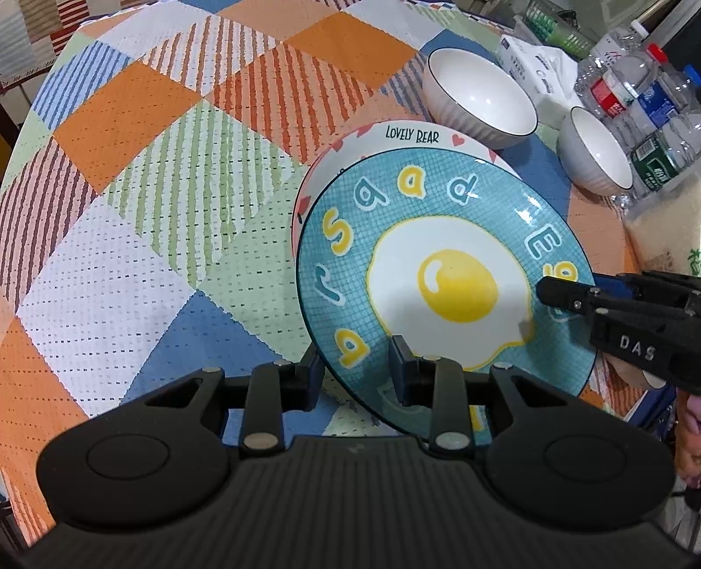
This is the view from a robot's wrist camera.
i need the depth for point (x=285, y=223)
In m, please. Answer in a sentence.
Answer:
That's 0.226 metres.
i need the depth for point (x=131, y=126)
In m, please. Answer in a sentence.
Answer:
That's 0.218 metres.
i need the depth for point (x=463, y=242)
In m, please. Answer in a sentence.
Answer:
That's 0.215 metres.
